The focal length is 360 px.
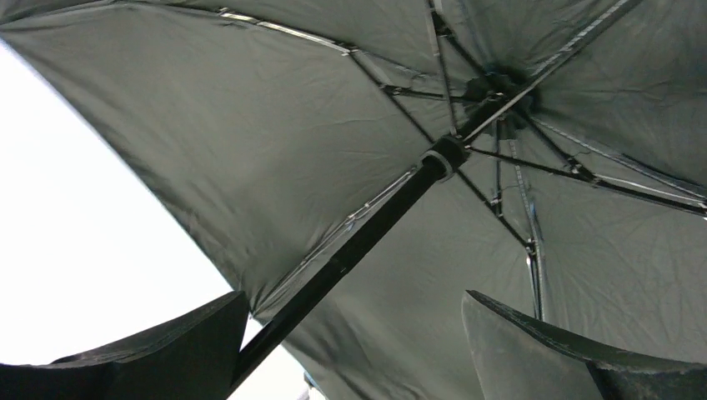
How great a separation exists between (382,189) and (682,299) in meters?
0.241

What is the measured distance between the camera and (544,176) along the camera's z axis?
0.747ft

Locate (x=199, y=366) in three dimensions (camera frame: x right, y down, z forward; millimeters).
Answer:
(-42, 43, 95)

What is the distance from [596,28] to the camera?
0.161 m

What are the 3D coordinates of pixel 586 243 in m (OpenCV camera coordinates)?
(0.150, 0.026, 0.237)

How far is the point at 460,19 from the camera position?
0.203 meters

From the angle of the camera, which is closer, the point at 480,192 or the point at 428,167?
the point at 428,167

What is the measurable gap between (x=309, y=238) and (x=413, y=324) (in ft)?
0.545

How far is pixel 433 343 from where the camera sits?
17.40 inches

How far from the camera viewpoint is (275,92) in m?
0.366

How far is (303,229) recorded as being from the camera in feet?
1.438

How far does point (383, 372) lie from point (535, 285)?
0.849 feet

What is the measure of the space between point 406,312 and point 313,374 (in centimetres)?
15.5

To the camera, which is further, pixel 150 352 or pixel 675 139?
pixel 675 139

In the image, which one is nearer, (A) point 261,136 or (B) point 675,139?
(B) point 675,139

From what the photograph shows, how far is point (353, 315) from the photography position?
466 mm

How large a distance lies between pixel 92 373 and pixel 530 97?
220mm

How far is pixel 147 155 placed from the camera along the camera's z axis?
45.9 cm

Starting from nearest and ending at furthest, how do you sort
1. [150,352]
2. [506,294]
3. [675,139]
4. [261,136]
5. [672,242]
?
[150,352]
[675,139]
[672,242]
[506,294]
[261,136]

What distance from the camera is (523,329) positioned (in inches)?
3.72

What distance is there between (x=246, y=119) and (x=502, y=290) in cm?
31.5

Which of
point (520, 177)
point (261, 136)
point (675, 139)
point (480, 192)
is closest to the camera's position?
point (675, 139)

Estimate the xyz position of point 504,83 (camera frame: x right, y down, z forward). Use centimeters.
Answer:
(8.4, -7.0, 20.7)
